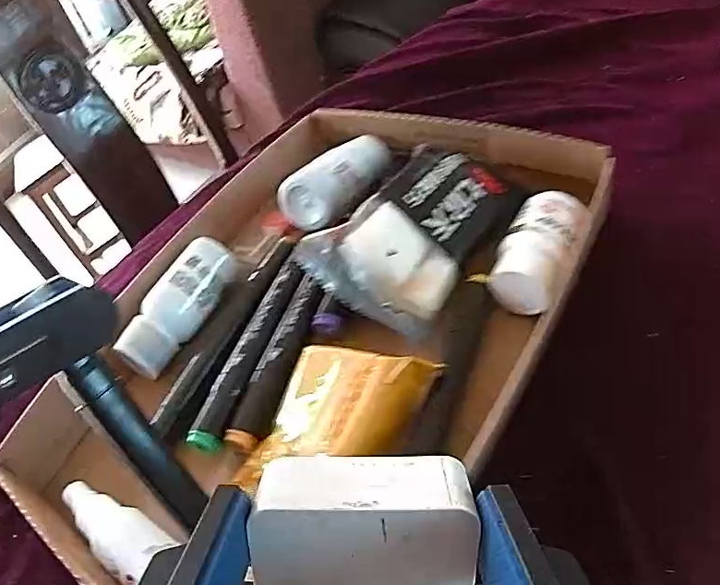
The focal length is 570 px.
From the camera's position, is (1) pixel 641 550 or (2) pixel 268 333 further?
(2) pixel 268 333

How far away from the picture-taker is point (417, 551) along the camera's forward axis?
0.355 feet

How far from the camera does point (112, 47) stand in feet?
7.362

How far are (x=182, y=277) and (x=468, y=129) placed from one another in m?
0.177

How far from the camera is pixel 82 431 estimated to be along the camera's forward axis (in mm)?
271

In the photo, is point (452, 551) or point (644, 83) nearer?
point (452, 551)

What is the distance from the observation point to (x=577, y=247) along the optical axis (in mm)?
233

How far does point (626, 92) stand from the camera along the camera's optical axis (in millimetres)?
365

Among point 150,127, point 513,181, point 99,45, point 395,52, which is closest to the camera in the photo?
point 513,181

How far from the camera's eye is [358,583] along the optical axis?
0.359 ft

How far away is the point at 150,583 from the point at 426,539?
0.183ft

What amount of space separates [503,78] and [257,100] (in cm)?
114.9

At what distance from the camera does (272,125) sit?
4.836ft

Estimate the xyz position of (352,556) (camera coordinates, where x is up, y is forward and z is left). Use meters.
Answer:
(-0.054, 0.108, 0.002)

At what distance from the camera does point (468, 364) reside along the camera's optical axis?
0.766 feet

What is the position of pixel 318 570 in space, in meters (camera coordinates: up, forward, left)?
(-0.058, 0.109, 0.009)

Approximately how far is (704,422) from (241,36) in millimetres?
1335

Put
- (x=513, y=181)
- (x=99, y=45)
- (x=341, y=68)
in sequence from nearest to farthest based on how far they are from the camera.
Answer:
1. (x=513, y=181)
2. (x=341, y=68)
3. (x=99, y=45)

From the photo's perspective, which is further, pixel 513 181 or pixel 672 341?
pixel 513 181

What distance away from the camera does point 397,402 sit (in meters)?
0.212

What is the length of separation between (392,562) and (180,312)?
0.202 metres

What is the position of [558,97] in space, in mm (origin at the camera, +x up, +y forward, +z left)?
(143, 376, -141)

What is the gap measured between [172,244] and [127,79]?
1.956m
